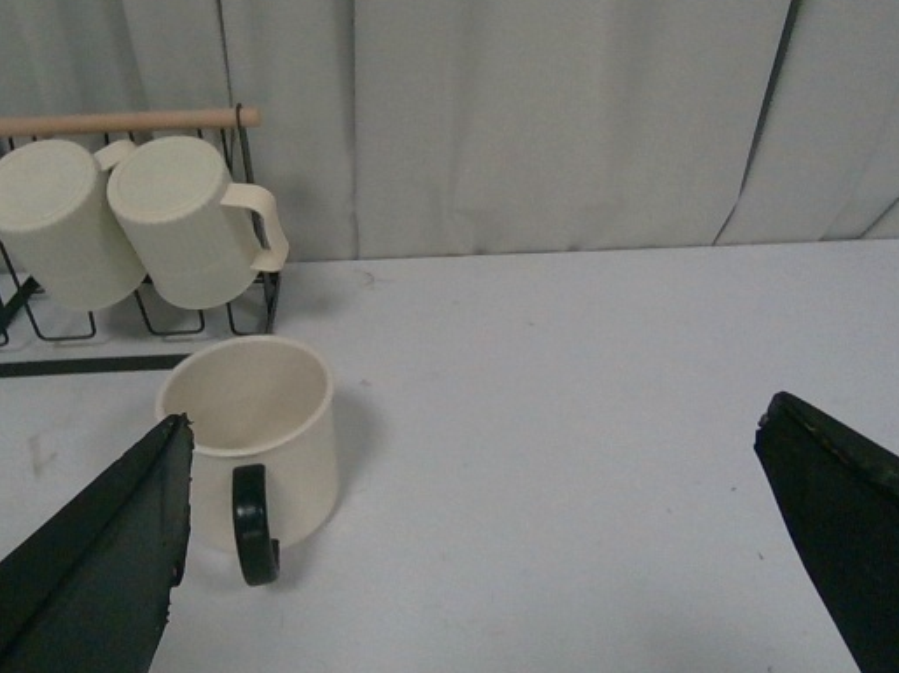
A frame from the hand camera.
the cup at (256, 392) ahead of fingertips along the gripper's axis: 25.1 cm.
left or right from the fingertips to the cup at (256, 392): Left.
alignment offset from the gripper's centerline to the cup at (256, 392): Left: 9.1 cm, then down: 21.1 cm.
